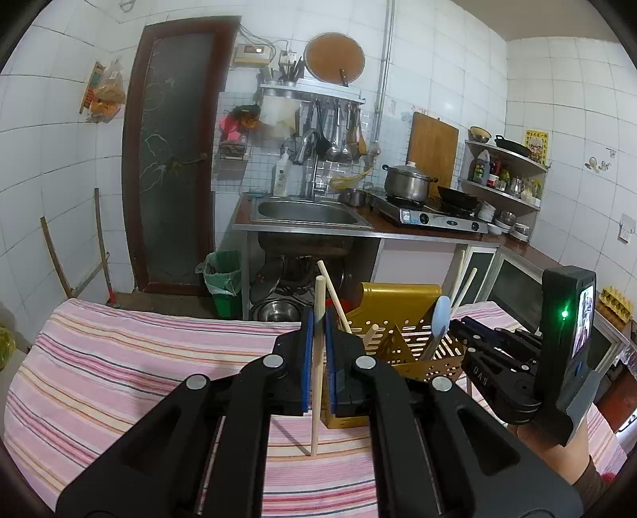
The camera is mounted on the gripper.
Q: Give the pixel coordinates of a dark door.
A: x=175, y=152
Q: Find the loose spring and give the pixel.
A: There isn't a loose spring in this view.
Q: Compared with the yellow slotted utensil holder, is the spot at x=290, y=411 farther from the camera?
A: no
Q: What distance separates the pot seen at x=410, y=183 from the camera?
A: It's about 114.1 centimeters away.
